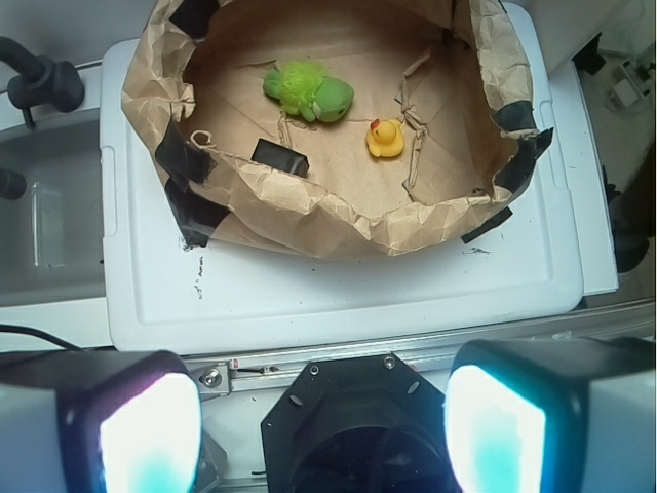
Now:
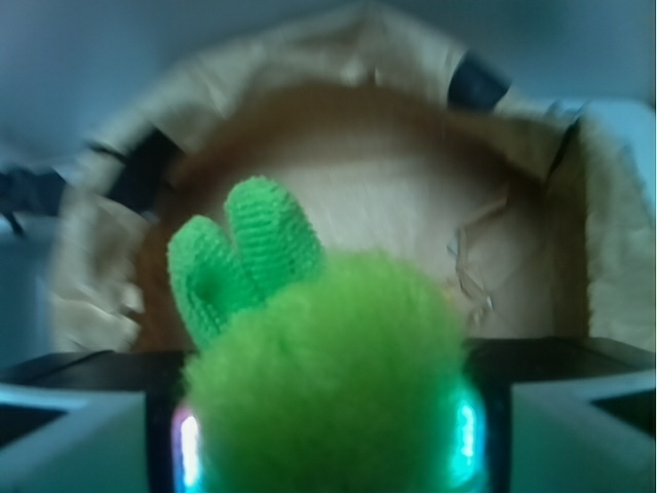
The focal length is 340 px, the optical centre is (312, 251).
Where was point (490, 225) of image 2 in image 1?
[421, 81]
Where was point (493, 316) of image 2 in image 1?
[428, 139]
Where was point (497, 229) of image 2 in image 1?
[426, 83]
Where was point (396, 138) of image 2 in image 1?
[355, 26]
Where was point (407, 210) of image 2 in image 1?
[365, 74]
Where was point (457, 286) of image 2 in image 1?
[404, 122]
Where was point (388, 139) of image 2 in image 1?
[349, 27]
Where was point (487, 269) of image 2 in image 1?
[421, 109]
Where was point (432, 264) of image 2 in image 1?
[385, 109]
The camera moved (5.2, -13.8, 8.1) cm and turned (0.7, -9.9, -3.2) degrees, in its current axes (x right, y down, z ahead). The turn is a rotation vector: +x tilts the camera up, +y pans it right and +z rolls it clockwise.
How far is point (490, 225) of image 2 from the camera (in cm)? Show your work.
Same point in image 1: (421, 81)
Lens distortion: small
Corrected for the turn = (421, 81) rotated by (-0.7, 9.9, 3.2) degrees = (500, 82)
Disparity in y = 82 - 225 = -143 px
Pixels from centre = 82 - 251 = -169 px
Depth = (focal length · move down - pixels from centre · move ahead) / disparity = (340 · (-13.8) - (-169) · 8.1) / (-143) = (-4692 - (-1368.9)) / (-143) = -3323.1 / (-143) = 23.2 cm
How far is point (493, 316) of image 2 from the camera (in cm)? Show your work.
Same point in image 1: (428, 139)
Lens distortion: small
Corrected for the turn = (428, 139) rotated by (-0.7, 9.9, 3.2) degrees = (504, 144)
Disparity in y = 144 - 316 = -172 px
Pixels from centre = 144 - 251 = -107 px
Depth = (focal length · move down - pixels from centre · move ahead) / disparity = (340 · (-13.8) - (-107) · 8.1) / (-172) = (-4692 - (-866.7)) / (-172) = -3825.3 / (-172) = 22.2 cm
